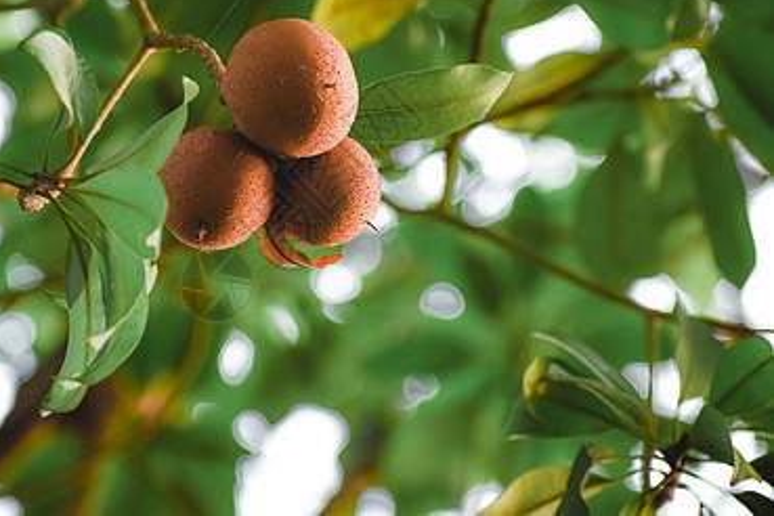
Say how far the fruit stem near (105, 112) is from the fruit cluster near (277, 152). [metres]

The direct distance between the fruit stem near (105, 112) and the fruit cluster near (277, 152) works out to 0.082 metres.

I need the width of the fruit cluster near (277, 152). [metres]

The true width of the fruit cluster near (277, 152) is 0.098 metres.

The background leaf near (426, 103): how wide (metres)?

The physical width of the background leaf near (426, 103) comes out to 0.030 metres.

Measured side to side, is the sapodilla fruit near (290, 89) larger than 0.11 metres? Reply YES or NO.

NO

